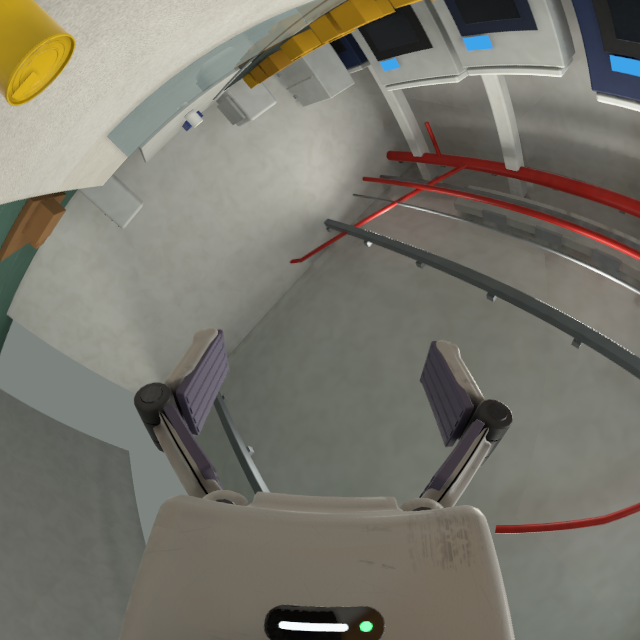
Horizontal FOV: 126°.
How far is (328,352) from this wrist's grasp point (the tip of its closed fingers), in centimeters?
508.9

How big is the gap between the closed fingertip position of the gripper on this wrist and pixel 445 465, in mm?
77

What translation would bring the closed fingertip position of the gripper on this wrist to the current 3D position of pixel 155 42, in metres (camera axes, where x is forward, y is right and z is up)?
(0.201, -0.350, 0.602)

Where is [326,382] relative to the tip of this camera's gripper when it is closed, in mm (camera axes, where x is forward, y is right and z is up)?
(4721, 107, -1046)

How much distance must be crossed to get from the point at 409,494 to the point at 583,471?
226.8cm

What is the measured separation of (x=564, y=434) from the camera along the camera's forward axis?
95.68 inches

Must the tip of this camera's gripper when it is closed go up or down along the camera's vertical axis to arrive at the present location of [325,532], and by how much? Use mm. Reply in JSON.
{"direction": "down", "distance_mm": 22}

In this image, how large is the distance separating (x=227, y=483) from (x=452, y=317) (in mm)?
4981

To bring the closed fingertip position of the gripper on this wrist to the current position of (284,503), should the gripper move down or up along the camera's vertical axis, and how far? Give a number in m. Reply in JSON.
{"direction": "down", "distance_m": 0.022}

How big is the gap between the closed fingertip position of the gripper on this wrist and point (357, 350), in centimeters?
480.4

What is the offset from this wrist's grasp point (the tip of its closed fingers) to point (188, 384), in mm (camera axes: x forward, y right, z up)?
(-40, -50, -6)

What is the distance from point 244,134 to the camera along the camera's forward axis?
469.2cm

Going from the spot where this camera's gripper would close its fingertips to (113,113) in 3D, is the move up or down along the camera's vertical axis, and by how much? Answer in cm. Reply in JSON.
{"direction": "up", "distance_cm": 61.0}

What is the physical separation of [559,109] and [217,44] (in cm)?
576.9

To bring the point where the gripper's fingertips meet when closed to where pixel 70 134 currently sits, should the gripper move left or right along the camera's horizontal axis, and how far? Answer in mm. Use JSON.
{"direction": "left", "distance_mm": 579}

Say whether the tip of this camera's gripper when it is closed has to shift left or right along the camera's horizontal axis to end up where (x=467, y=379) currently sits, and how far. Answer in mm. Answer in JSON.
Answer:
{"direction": "right", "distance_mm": 55}

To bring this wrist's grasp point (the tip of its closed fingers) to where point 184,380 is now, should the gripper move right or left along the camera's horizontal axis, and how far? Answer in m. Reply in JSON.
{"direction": "left", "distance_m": 0.053}

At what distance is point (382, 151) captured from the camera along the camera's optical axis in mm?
6449

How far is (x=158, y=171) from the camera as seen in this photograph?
419.5 centimetres

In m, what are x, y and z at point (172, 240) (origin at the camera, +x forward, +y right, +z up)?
(4.935, -2.832, 1.526)
